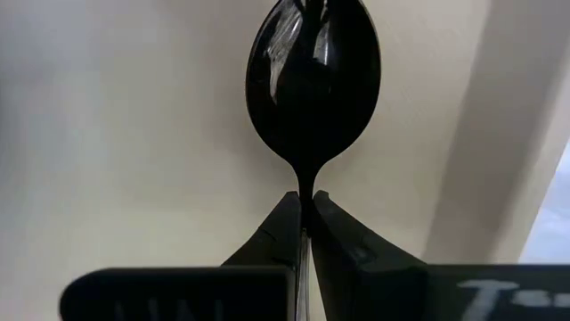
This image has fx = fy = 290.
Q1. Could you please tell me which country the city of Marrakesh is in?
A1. Morocco

Q2. If you measured from the camera, how much farther would the surface at (35, 226) be than the surface at (465, 156)?
A2. 0.039 metres

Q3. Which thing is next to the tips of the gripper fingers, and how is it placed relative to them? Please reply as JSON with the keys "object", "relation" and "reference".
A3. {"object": "spoon", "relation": "between", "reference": "gripper fingertips"}

Q4. I'd like the distance from the camera to the spoon at (313, 85).
A4. 0.090 metres

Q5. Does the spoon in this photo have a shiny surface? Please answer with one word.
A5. Yes

Q6. What distance is the point at (116, 134) from the camera at?
A6. 0.119 metres

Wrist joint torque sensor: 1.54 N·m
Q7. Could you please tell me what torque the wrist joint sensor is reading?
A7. The wrist joint torque sensor is reading 1.54 N·m.

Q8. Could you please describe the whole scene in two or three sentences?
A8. A dark, glossy spoon is in the middle of the view, with its bowl towards the top and its handle running down between the black gripper fingers. Behind it is a plain, pale beige surface with a greyer band towards the right. Some partly visible white lettering is on the black part at the lower right.

